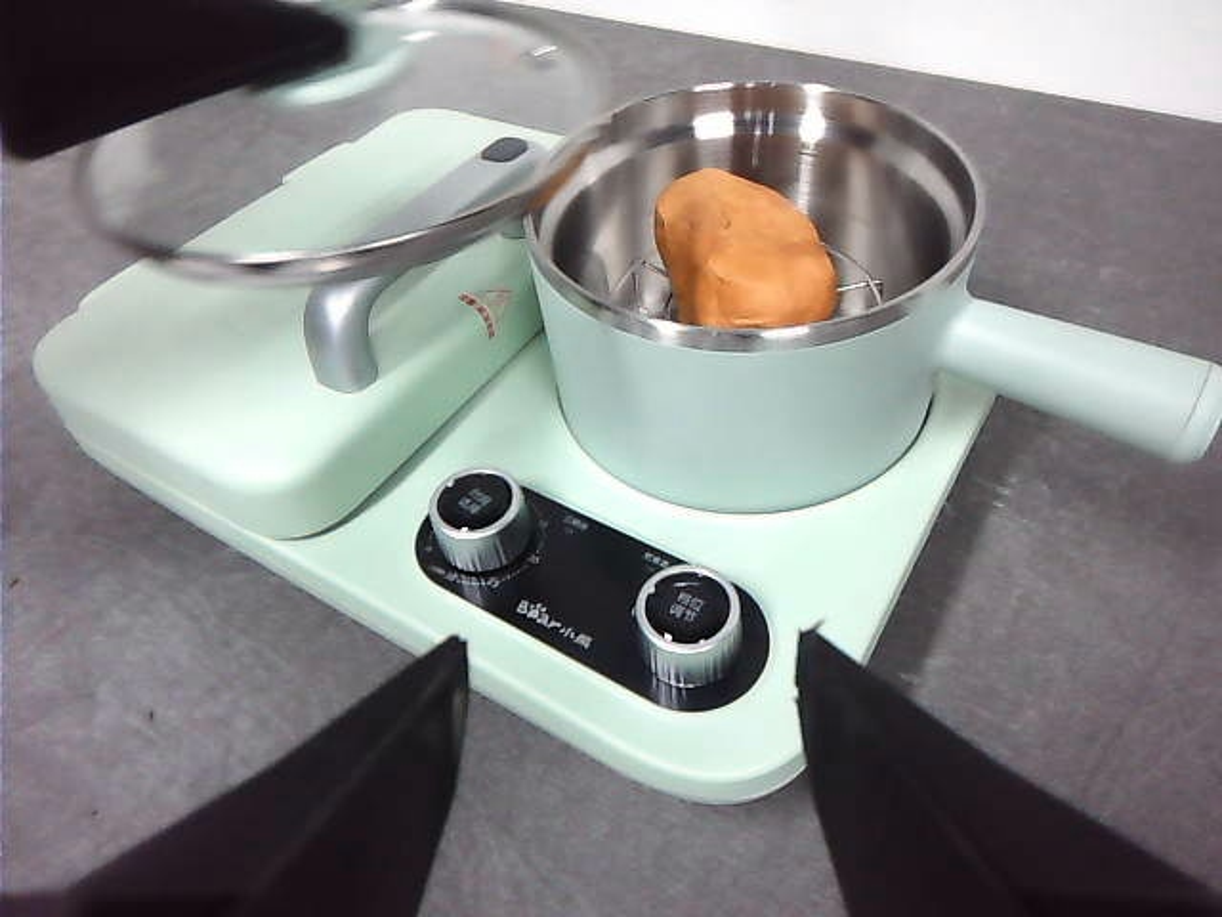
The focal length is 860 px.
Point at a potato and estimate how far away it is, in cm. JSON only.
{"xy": [743, 251], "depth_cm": 28.7}
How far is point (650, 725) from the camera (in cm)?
26.3
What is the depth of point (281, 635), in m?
0.360
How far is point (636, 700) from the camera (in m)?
0.268
